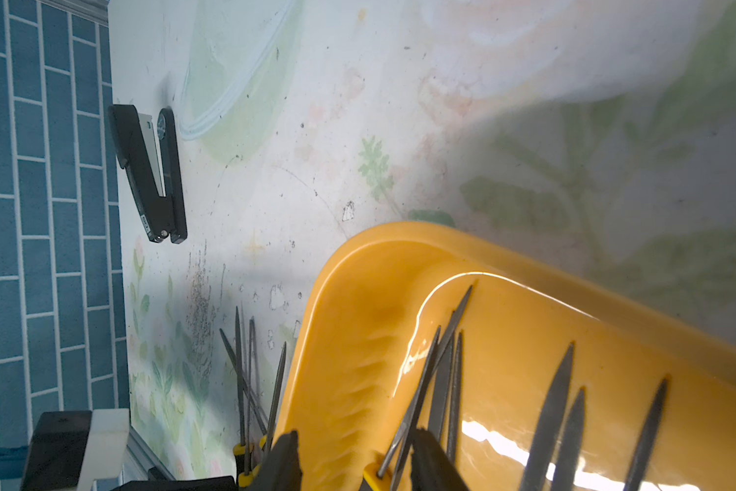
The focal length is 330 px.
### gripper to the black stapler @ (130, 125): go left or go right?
left

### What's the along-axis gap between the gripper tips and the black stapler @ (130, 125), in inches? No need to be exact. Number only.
13

